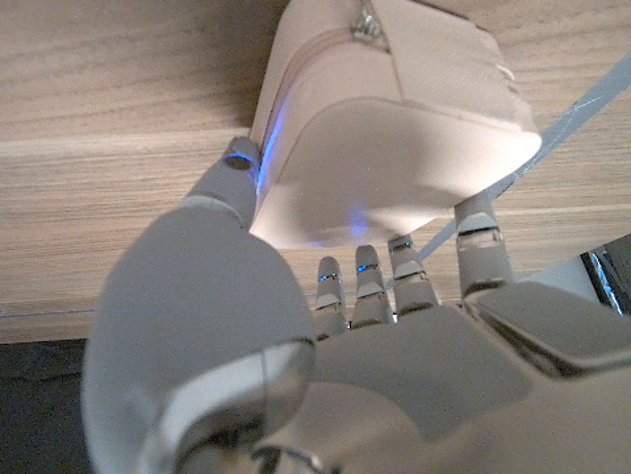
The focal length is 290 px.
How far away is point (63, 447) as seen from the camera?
66.7 cm

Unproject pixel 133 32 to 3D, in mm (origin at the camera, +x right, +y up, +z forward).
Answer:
(-71, 73, 110)

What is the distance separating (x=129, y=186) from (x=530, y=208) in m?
0.331

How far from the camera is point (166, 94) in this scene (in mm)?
134

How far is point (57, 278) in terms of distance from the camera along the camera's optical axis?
0.315m

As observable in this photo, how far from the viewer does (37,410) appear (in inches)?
26.84

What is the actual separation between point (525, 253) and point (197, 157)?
0.401 m

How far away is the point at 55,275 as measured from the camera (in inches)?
12.11

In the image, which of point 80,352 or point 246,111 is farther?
point 80,352

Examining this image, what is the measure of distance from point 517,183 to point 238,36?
22.5 cm

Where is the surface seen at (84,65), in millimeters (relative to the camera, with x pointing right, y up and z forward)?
(-98, 67, 117)

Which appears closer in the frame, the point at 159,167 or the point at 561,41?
the point at 561,41

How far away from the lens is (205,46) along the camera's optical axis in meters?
0.119

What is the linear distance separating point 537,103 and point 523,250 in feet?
0.861

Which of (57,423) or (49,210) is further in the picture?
(57,423)

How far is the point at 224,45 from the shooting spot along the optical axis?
0.120 metres

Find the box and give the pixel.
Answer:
(391, 132)

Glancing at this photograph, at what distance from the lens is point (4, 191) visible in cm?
17.5
